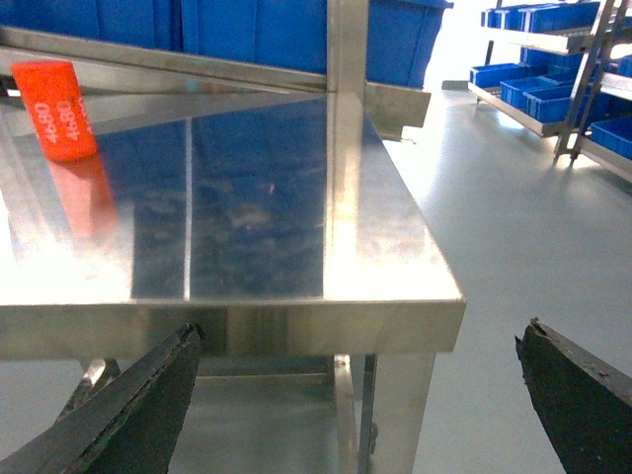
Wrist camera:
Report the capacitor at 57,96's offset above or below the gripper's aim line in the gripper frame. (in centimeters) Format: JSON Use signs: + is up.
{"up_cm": 0.9}
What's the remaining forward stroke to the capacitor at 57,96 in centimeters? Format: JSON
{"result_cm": 29.0}
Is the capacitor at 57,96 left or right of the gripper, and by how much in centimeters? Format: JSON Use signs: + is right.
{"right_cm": -24.9}
